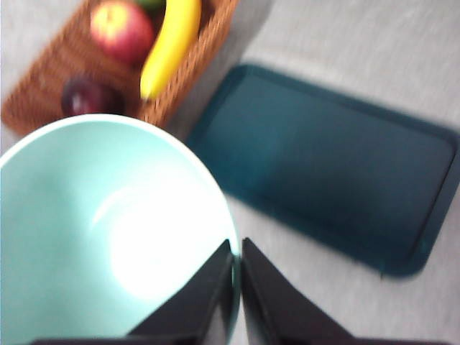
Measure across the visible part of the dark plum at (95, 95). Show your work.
Actual size: about 6.4 cm
Edges: (62, 97), (122, 95)
Size in pixels = sqrt((122 - 62)^2 + (97 - 95)^2) = 60 px
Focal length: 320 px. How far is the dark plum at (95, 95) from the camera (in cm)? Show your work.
Distance = focal length * actual size / size in pixels = 320 * 6.4 / 60 = 34.1 cm
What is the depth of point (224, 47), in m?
0.41
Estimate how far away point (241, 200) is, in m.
0.33
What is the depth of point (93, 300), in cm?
16.4
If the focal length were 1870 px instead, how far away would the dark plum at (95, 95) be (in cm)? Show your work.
Distance = focal length * actual size / size in pixels = 1870 * 6.4 / 60 = 199.5 cm
